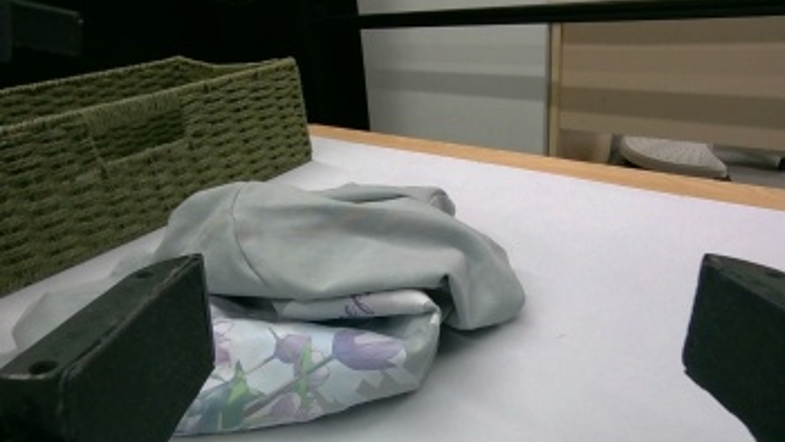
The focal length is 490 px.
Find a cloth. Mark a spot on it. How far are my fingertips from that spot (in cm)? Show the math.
Where the fingertips would meet: at (441, 265), depth ≈ 11.2 cm
Cloth: at (348, 265), depth ≈ 24.3 cm
Forward = object depth − fingertip depth = 24.3 − 11.2 = 13.1 cm
Right of the fingertips ≈ -3.6 cm
Down from the fingertips ≈ 0.8 cm
Distance = √(forward² + right² + down²) = √(13.1² + (-3.6)² + 0.8²) = 13.6 cm
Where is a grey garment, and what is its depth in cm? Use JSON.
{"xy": [292, 243], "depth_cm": 24.8}
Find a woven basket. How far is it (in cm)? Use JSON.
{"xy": [72, 158], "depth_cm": 39.6}
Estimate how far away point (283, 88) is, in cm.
53.8
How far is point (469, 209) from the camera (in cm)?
42.3
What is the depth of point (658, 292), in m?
0.293
